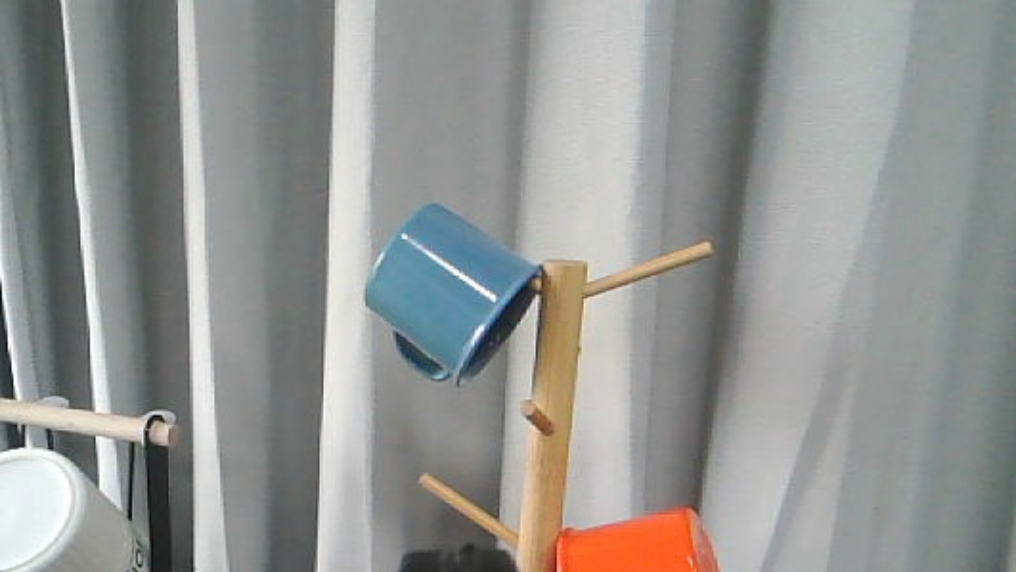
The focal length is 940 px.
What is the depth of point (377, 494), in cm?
68.2
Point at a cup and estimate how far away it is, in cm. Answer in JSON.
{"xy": [452, 293], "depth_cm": 46.0}
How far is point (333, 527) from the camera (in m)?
0.70
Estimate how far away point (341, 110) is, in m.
0.61
